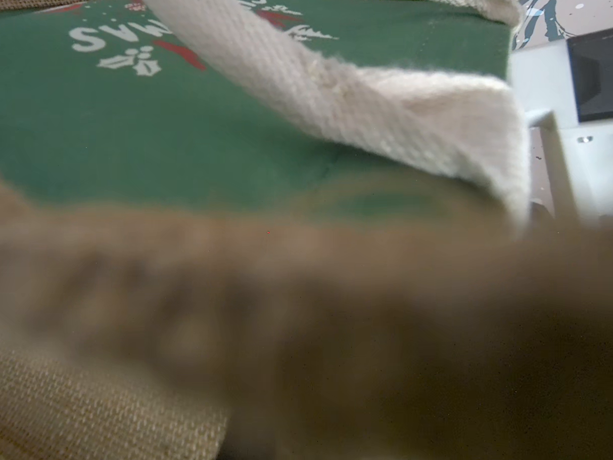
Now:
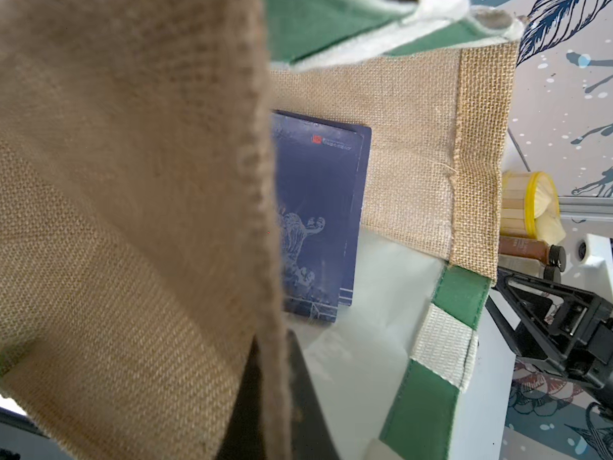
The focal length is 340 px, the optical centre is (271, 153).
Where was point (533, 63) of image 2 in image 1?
out of view
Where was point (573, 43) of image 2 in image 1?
out of view
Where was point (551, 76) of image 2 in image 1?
out of view
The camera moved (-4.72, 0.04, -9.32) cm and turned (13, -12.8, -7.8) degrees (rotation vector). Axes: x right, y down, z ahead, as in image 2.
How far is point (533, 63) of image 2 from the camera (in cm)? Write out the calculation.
Same point in image 1: out of view, so can't triangulate
Estimated depth ≈ 67.4 cm
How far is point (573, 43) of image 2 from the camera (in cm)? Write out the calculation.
Same point in image 1: out of view, so can't triangulate
Estimated depth ≈ 61.8 cm
